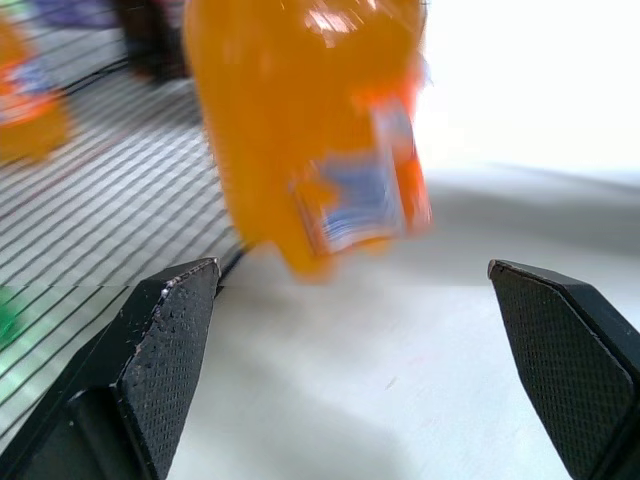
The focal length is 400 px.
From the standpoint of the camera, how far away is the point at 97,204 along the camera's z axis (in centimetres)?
24.6

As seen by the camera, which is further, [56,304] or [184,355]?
[56,304]

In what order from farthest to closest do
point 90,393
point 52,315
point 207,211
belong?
1. point 207,211
2. point 52,315
3. point 90,393

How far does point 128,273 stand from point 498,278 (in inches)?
7.02

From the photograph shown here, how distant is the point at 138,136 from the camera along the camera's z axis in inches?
11.81

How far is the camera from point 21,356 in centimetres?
17.4

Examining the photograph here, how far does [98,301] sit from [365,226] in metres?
0.146

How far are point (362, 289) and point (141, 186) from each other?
16.5 cm

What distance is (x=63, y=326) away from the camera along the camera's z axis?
18.4 centimetres

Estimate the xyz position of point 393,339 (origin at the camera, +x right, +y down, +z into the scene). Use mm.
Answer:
(30, 40, 163)

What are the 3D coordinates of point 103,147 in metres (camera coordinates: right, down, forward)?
(-0.162, -0.071, 0.292)

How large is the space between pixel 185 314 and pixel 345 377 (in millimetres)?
90

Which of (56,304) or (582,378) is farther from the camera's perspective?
(56,304)

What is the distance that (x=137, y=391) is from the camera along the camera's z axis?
61 millimetres

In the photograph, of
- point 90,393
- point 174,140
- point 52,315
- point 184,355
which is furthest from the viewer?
point 174,140

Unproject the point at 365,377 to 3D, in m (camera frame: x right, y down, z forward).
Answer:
(0.018, 0.052, 0.152)

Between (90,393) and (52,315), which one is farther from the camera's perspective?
(52,315)

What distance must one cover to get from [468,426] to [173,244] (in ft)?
0.546

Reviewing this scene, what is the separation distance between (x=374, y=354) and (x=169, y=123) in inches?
9.79

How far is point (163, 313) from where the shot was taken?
0.070m

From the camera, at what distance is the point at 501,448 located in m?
0.129

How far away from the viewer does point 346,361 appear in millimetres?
158

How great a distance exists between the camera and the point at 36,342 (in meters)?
0.179
